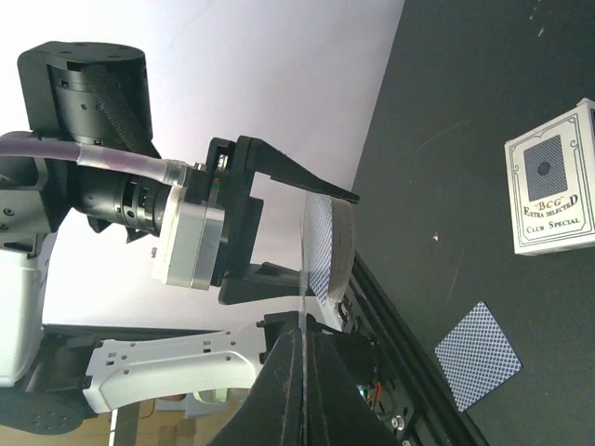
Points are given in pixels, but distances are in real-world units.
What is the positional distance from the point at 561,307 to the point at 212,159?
0.839 feet

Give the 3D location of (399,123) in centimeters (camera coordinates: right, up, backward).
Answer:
(14.3, 13.7, -49.0)

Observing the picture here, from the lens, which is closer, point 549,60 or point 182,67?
point 549,60

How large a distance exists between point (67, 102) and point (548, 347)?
358mm

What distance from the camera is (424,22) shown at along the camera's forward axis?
0.455m

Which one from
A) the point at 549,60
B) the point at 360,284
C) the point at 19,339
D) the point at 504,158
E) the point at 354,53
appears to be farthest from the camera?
the point at 354,53

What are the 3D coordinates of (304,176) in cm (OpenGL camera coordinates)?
(0.7, 3.1, -23.6)

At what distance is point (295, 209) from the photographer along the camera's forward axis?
0.717 meters

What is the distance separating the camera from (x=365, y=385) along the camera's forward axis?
0.449 meters

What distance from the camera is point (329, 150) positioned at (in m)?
0.673

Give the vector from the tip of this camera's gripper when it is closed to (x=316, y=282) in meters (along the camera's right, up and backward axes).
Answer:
(0.011, -0.001, -0.123)

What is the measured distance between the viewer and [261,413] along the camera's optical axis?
0.056 m

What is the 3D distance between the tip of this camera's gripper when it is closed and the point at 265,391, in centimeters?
3.5

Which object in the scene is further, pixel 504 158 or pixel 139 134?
pixel 504 158

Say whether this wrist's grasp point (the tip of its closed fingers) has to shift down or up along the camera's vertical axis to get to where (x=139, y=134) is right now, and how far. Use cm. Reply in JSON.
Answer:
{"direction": "up", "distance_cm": 9.0}

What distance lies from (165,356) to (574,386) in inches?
14.57

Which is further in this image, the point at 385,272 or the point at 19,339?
the point at 385,272

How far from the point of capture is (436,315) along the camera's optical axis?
0.374 meters

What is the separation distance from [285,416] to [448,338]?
34.2 cm

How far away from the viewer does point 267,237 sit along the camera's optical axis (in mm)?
734

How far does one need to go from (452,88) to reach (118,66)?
12.95 inches

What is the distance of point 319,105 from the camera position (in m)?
0.633

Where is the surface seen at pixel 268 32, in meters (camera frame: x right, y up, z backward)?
(-0.040, 0.300, -0.568)

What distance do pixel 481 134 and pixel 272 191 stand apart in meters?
0.414

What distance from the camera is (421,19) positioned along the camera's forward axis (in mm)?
463

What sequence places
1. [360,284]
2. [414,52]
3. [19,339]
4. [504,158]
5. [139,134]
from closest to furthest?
[139,134] < [504,158] < [19,339] < [414,52] < [360,284]

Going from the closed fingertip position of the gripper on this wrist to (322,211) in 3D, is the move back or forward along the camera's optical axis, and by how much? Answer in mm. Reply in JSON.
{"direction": "forward", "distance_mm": 125}
